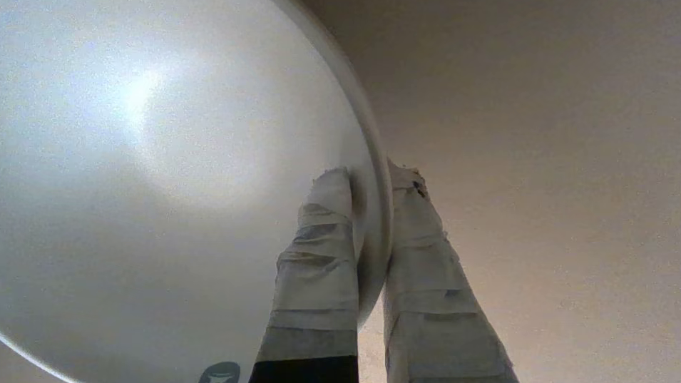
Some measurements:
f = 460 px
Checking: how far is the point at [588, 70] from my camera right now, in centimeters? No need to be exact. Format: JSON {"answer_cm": 13}
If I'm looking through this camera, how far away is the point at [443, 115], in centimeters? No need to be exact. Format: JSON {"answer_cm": 14}
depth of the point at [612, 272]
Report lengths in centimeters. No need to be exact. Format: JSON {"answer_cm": 13}
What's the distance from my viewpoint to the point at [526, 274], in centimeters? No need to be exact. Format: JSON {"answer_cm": 14}
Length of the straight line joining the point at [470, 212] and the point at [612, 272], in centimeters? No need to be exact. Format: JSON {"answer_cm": 4}
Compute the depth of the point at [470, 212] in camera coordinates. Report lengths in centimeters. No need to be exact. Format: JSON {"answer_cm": 14}
